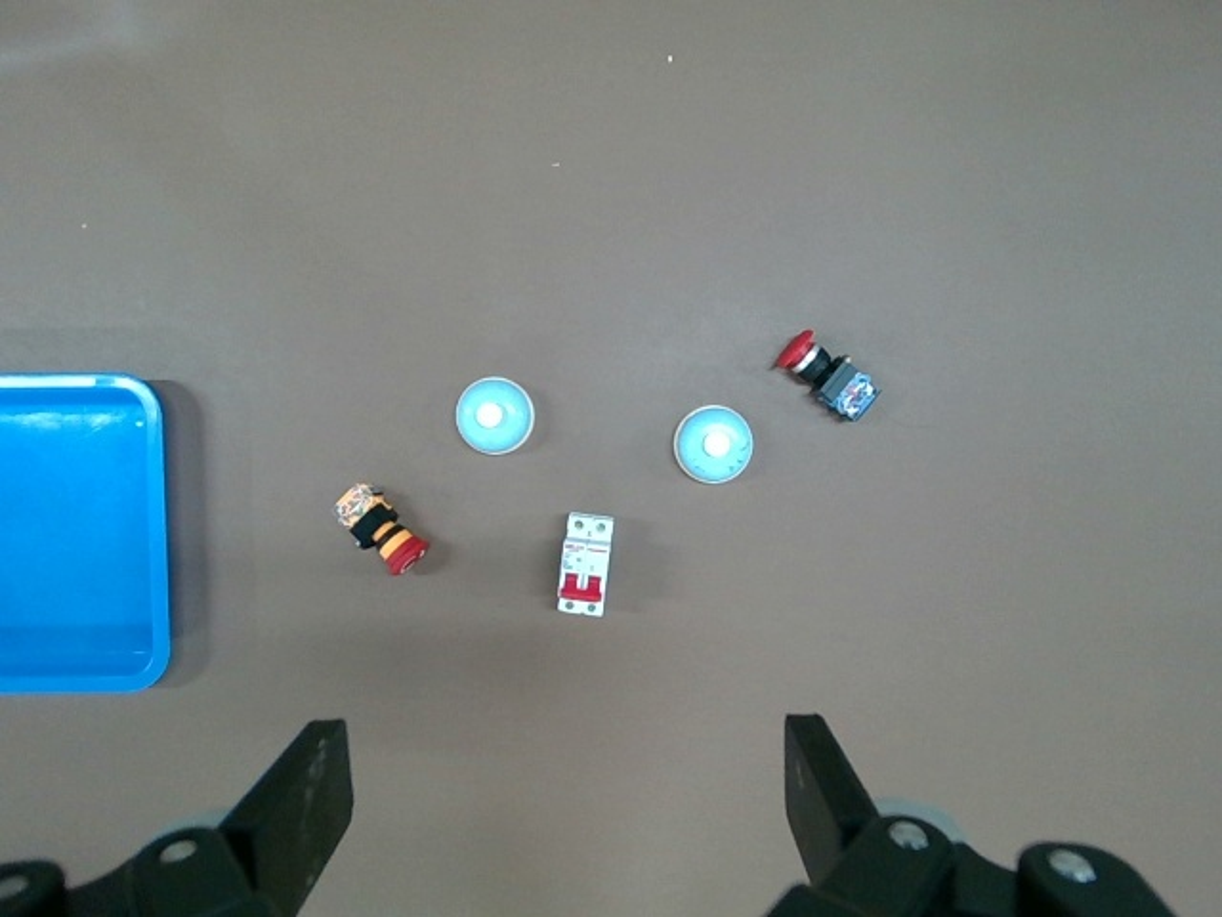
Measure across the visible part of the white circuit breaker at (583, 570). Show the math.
True size ~ 7.8 cm
Opposite edges: (579, 614), (590, 514)
Size in pixels = sqrt((590 - 579)**2 + (614 - 514)**2) = 101 px
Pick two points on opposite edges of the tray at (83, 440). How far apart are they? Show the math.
True size ~ 26.1 cm
Opposite edges: (84, 375), (84, 690)
Size in pixels = 690 - 375 = 315 px
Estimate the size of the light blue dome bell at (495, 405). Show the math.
True size ~ 6.1 cm
Opposite edges: (495, 377), (495, 453)
Size in pixels = 453 - 377 = 76 px
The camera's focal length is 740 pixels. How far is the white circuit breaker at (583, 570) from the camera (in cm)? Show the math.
Depth = focal length * true size / size in pixels = 740 * 7.8 / 101 = 57.1 cm
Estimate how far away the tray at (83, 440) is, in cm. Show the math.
Depth = focal length * true size / size in pixels = 740 * 26.1 / 315 = 61.3 cm
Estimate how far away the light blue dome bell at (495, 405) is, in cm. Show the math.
Depth = focal length * true size / size in pixels = 740 * 6.1 / 76 = 59.4 cm
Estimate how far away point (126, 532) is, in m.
0.63
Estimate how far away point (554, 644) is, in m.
0.63
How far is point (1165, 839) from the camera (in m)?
0.62
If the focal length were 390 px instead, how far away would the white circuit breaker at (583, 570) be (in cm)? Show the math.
Depth = focal length * true size / size in pixels = 390 * 7.8 / 101 = 30.1 cm
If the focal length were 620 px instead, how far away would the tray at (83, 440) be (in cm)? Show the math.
Depth = focal length * true size / size in pixels = 620 * 26.1 / 315 = 51.4 cm
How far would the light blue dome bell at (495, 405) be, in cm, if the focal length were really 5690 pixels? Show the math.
Depth = focal length * true size / size in pixels = 5690 * 6.1 / 76 = 456.7 cm
